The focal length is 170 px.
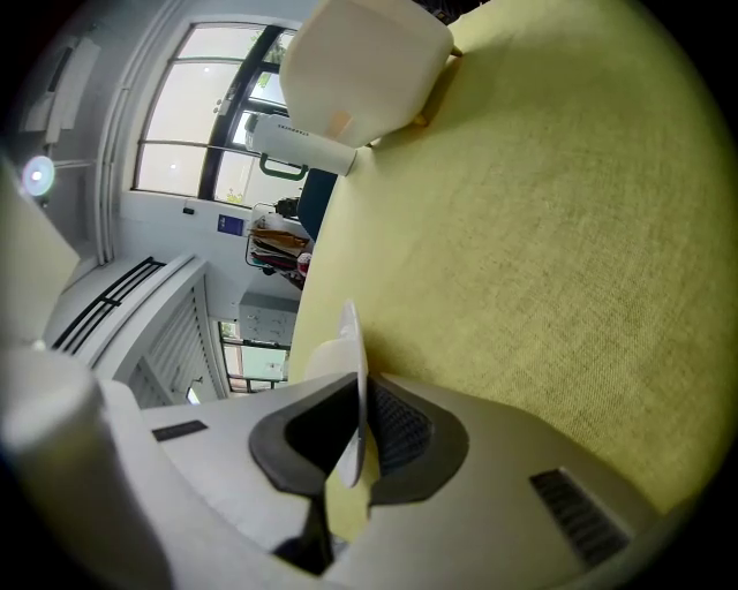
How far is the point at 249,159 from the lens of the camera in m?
2.156

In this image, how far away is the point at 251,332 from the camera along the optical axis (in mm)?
2981

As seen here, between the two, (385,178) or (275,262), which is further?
(275,262)

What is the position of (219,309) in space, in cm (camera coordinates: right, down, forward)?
(-302.8, 37.9, 294.3)

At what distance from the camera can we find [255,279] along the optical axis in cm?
292.2

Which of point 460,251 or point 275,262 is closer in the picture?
point 460,251

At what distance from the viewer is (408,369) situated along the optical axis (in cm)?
9.2

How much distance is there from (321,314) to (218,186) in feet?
11.751

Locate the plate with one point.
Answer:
[351,346]

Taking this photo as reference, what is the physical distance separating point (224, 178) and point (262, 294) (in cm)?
223.6

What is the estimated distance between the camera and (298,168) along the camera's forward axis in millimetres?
2487

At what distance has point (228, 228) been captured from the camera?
2.352 meters

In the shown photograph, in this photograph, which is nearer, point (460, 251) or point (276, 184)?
point (460, 251)

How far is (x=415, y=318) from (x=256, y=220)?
2.938m

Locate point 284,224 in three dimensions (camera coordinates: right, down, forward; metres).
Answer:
(-1.306, -1.053, 2.495)

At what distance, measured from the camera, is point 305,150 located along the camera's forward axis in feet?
0.954

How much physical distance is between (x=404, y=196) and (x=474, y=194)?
0.073 m

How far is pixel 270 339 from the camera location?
10.443ft
